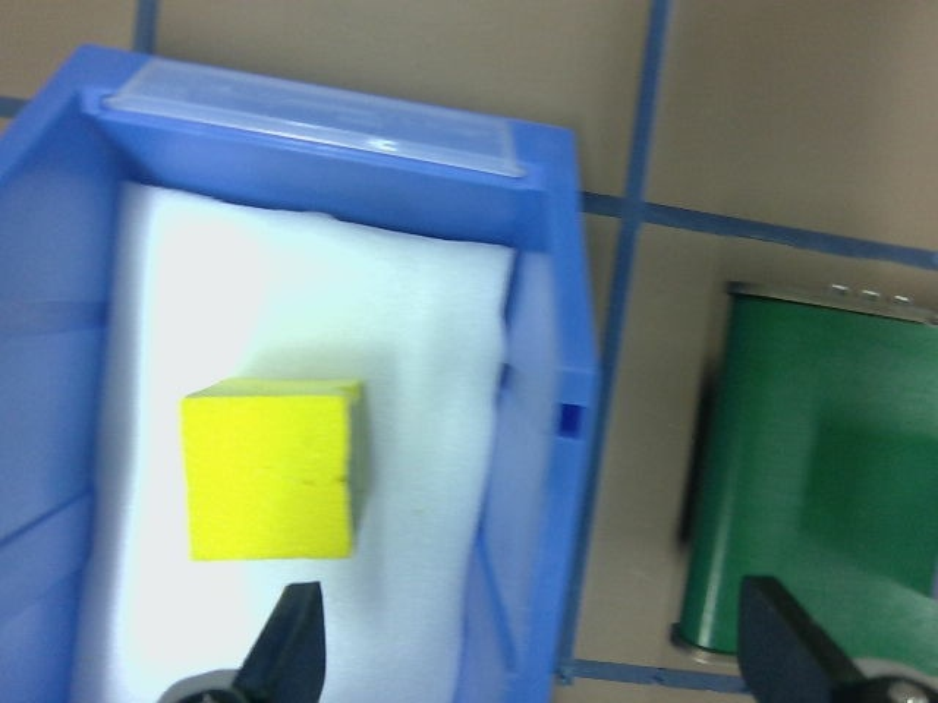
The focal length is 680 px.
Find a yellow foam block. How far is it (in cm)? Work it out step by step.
Position in the image: (268, 445)
Endpoints: (186, 468), (349, 468)
Size in the image = 349 - 186 = 163 px
Real size ~ 5.6 cm
Distance = focal length * real size / size in the image = 680 * 5.6 / 163 = 23.4 cm
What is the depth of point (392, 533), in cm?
30.7
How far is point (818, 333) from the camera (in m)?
0.278
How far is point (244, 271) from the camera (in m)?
0.294
